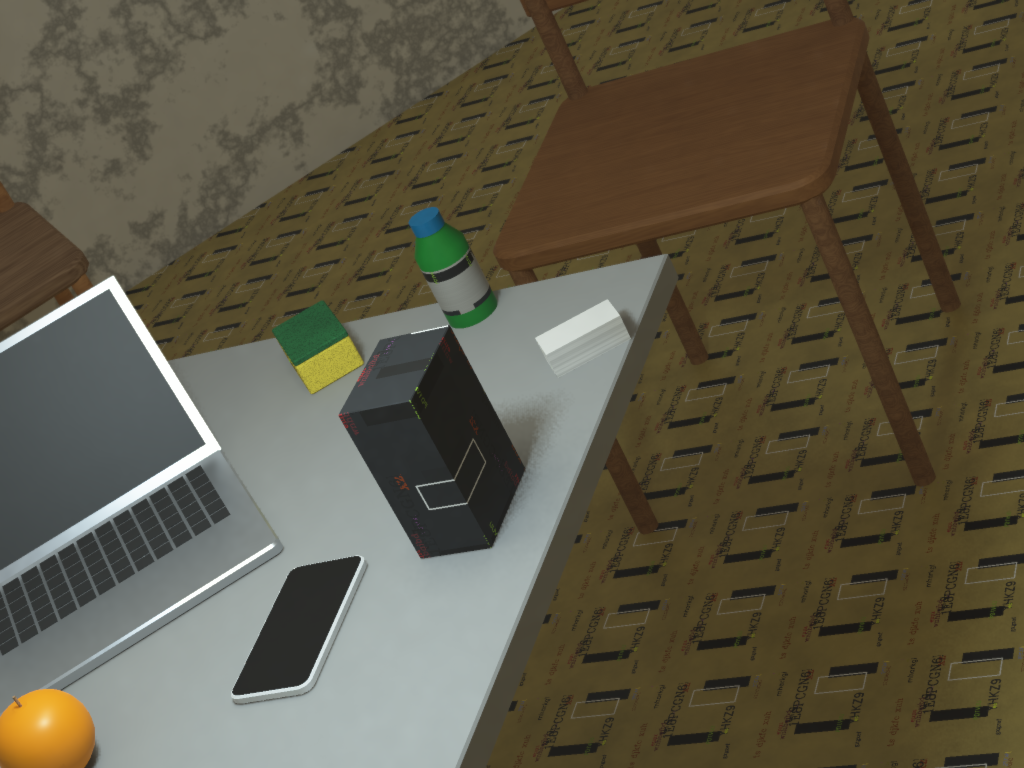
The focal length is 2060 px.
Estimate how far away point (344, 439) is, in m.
1.823
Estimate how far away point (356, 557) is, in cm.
164.1
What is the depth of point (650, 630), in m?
2.556
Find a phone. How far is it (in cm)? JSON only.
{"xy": [299, 630], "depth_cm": 159.0}
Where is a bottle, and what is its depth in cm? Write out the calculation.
Pixel: (451, 270)
Edge pixels: (421, 211), (478, 322)
Apparent size = sqrt((478 - 421)^2 + (322 - 211)^2) = 125 px
Actual size ≈ 11.6 cm
Depth = focal length * actual size / apparent size = 2060 * 11.6 / 125 = 191.2 cm
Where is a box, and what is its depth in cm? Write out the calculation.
Pixel: (433, 442)
Edge pixels: (379, 341), (488, 547)
Apparent size = sqrt((488 - 379)^2 + (547 - 341)^2) = 233 px
Actual size ≈ 18.1 cm
Depth = focal length * actual size / apparent size = 2060 * 18.1 / 233 = 160.0 cm
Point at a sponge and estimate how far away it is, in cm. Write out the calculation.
Pixel: (318, 347)
Edge pixels: (291, 362), (345, 330)
Apparent size = sqrt((345 - 291)^2 + (362 - 330)^2) = 63 px
Actual size ≈ 5.8 cm
Depth = focal length * actual size / apparent size = 2060 * 5.8 / 63 = 189.7 cm
